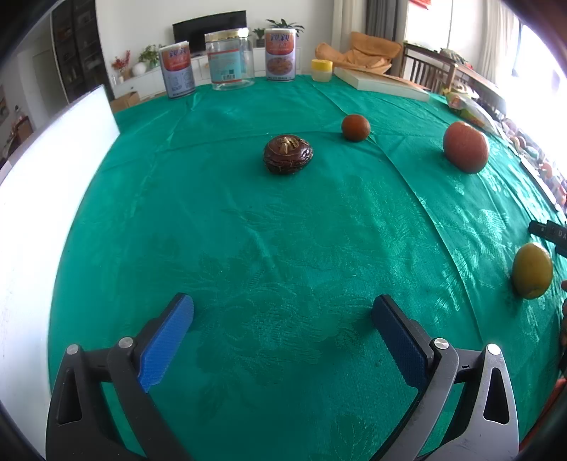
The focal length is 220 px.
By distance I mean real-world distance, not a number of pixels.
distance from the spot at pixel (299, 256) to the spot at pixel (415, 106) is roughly 17 in
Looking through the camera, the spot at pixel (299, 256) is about 5 in away.
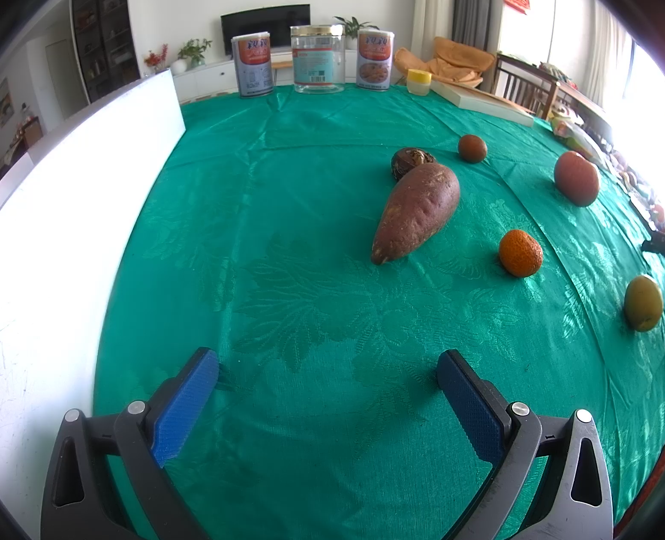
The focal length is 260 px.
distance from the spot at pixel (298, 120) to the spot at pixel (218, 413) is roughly 12 in
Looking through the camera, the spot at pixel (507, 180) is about 8 in away.
